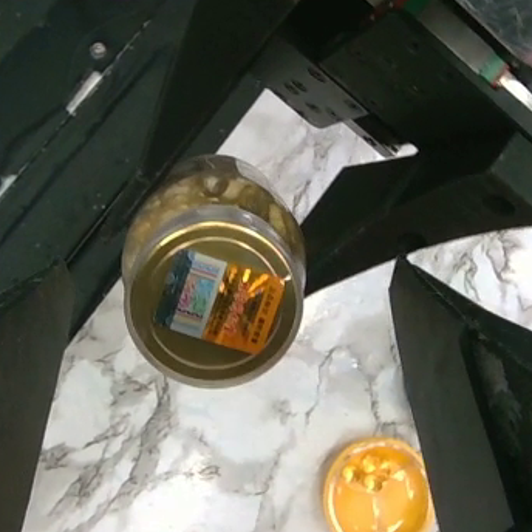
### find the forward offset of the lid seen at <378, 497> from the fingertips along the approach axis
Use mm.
26 mm.

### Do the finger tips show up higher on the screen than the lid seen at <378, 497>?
Yes.

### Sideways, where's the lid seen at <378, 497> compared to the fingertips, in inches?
Right by 3.5 in.

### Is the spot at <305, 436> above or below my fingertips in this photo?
Below.

